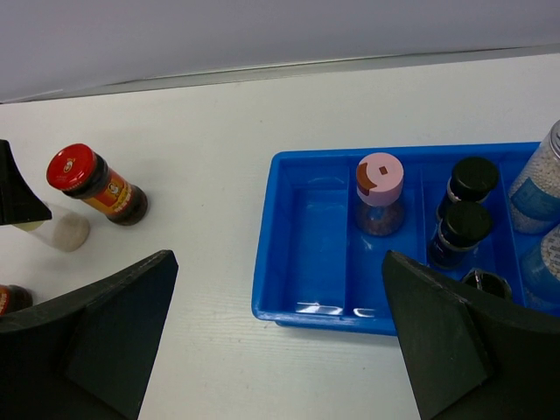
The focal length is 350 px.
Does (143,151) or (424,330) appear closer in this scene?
(424,330)

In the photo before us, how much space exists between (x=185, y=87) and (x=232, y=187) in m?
0.255

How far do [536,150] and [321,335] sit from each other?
0.950ft

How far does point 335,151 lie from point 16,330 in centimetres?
36.9

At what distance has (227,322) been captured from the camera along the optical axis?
1.414 ft

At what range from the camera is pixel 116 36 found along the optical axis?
598 millimetres

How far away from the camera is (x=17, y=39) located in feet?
2.069

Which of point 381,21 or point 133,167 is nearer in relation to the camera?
point 381,21

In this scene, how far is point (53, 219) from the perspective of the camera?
52.4 cm

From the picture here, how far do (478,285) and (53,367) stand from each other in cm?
30.1

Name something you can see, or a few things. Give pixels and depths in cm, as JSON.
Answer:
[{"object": "pink-capped jar", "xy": [379, 196], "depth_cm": 34.6}]

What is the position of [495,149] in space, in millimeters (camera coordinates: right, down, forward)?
(229, -62, 358)

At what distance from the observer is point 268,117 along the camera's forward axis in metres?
0.558

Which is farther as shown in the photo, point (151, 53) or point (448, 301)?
point (151, 53)

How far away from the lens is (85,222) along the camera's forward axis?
54.5cm

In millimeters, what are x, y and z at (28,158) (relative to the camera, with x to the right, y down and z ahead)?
(-479, -96, 657)

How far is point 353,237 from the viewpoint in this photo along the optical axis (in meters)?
0.435

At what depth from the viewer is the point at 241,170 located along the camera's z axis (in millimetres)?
526
